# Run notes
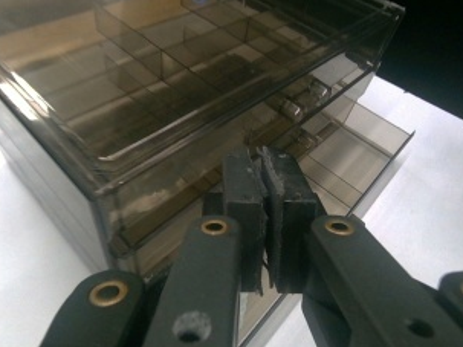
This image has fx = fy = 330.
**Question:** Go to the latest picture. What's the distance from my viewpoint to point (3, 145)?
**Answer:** 18.1 centimeters

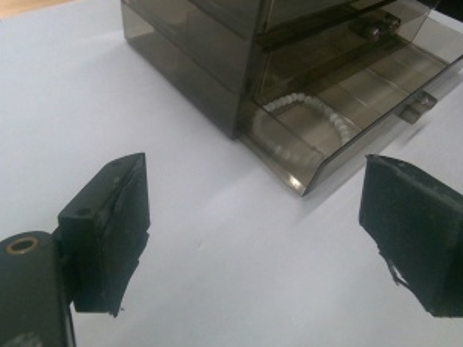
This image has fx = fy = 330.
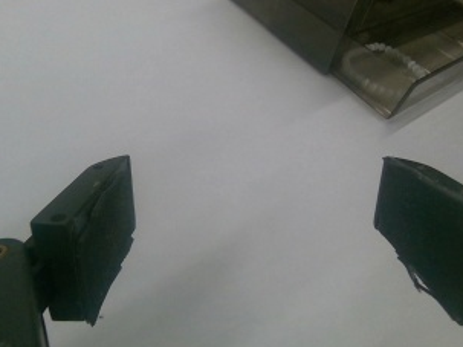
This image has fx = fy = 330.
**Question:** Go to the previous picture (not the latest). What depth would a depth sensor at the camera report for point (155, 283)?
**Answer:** 15.2 centimeters

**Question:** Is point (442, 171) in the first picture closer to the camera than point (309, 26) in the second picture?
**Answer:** No

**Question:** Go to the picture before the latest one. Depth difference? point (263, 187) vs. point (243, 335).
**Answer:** 5.1 centimeters

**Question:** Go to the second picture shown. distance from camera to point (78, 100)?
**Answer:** 21.9 centimeters

